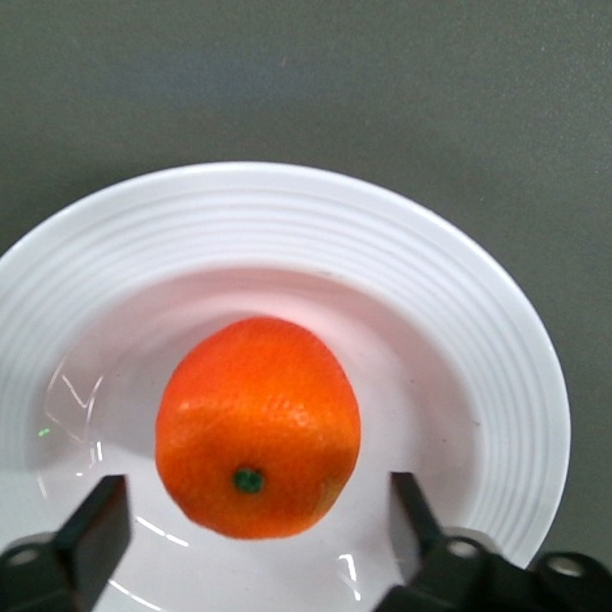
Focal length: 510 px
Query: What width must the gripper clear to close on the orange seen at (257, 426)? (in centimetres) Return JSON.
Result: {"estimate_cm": 6.1}
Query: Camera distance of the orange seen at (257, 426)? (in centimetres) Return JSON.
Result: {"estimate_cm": 13.7}
